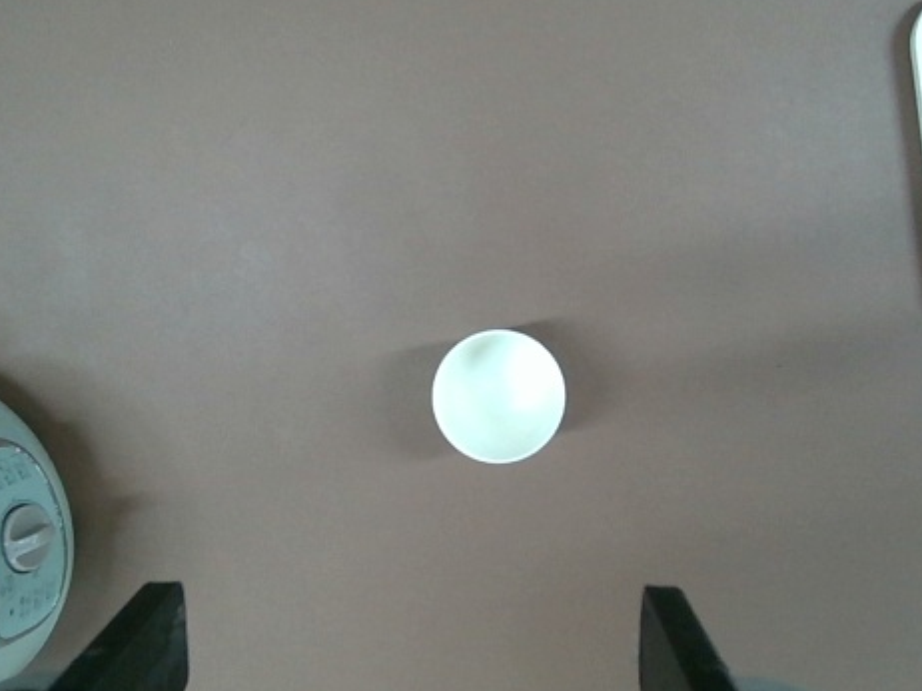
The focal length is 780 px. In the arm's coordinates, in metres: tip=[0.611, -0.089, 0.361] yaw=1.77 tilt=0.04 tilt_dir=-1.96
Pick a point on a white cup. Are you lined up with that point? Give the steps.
White cup: pixel (497, 384)
Where the gripper would land: (463, 402)
Offset right in the picture ≈ 0.021 m
Offset up in the picture ≈ 0.008 m
Picture right, in the arm's axes = (cos(yaw), sin(yaw)) = (cos(1.77), sin(1.77)) = (-0.198, 0.980)
Picture up, in the arm's axes = (-sin(yaw), cos(yaw)) = (-0.980, -0.198)
Move = offset right × picture right + offset up × picture up = 0.021 × (-0.198, 0.980) + 0.008 × (-0.980, -0.198) = (-0.012, 0.019) m
New position = tip + move = (0.611, -0.089) + (-0.012, 0.019) = (0.599, -0.070) m
Distance to move = √((-0.012)² + 0.019²) = 0.022 m
Lined up (within 0.02 m)? 0.022 ≥ 0.02, so no
